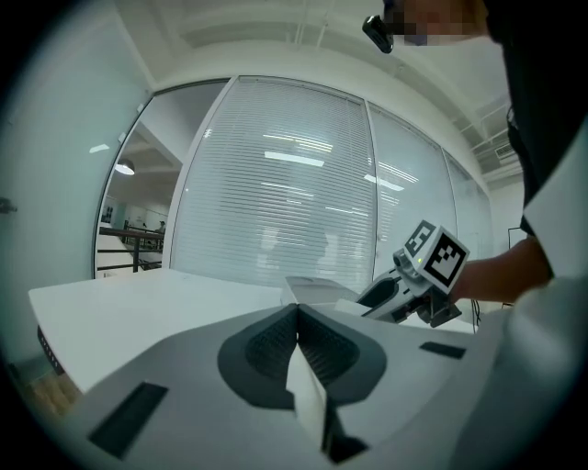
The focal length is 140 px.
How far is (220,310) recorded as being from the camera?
1.040ft

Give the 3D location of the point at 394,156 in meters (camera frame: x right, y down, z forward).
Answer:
(0.733, -0.578, 0.808)

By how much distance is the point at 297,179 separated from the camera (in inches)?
27.26

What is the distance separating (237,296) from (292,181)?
0.585m

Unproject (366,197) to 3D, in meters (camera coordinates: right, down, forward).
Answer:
(0.413, -0.215, 0.737)

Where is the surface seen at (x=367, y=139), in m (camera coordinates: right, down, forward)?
(0.508, -0.661, 0.786)

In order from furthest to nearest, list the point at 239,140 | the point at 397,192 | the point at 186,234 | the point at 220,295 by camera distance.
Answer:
1. the point at 397,192
2. the point at 239,140
3. the point at 186,234
4. the point at 220,295

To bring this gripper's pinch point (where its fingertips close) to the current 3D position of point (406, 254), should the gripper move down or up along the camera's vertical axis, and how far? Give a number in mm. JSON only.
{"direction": "up", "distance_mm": 24}

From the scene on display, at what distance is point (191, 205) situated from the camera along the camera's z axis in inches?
23.86

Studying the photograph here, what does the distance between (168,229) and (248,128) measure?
2.366 feet

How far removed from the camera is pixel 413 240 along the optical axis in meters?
0.169

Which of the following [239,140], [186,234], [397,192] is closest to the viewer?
[186,234]

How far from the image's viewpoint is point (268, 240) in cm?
64.8

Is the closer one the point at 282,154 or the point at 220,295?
the point at 220,295

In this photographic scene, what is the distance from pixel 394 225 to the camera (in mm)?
746

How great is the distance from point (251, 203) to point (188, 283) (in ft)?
1.472

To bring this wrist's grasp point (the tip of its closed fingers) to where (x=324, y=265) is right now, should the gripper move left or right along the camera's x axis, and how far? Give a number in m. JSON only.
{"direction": "right", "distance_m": 0.142}

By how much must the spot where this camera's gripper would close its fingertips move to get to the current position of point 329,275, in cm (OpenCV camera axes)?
(16.7, 15.3, 56.1)

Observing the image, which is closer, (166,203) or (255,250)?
(255,250)

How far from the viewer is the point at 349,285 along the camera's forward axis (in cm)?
67.9

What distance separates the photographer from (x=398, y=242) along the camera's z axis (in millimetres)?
740

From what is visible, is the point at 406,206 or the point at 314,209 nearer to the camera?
the point at 314,209

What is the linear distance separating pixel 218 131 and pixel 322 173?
2.197ft

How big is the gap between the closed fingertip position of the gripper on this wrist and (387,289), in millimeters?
200

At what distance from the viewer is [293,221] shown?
0.671m

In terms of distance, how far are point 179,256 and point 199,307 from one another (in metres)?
0.437

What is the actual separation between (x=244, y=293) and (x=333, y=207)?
0.583 meters
